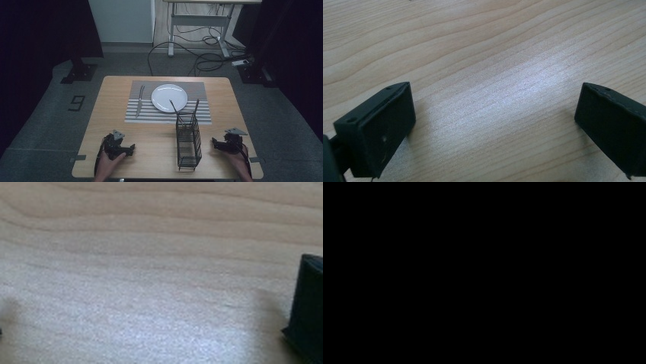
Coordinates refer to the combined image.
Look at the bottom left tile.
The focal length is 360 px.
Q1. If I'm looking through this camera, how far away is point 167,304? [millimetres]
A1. 108 millimetres

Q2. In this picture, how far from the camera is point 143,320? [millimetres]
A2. 105 millimetres

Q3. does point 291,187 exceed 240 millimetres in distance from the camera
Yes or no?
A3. No

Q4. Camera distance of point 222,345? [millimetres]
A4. 105 millimetres

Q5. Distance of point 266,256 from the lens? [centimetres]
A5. 11.8 centimetres

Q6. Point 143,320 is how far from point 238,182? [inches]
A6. 2.4 inches

